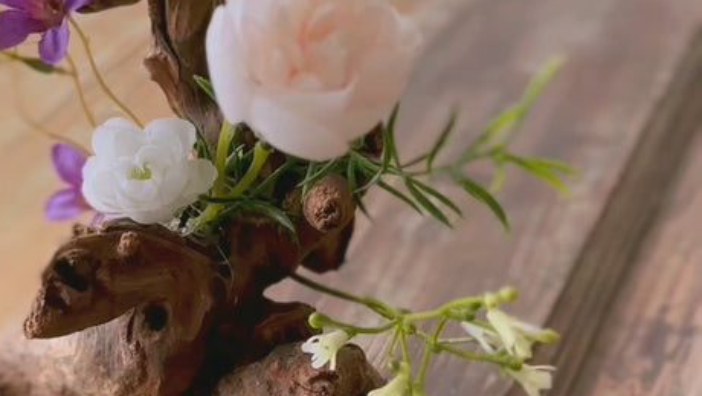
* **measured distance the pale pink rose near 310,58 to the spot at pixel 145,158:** 6 cm
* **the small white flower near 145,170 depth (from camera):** 47 cm
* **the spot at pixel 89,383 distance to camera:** 52 cm
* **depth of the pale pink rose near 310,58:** 43 cm
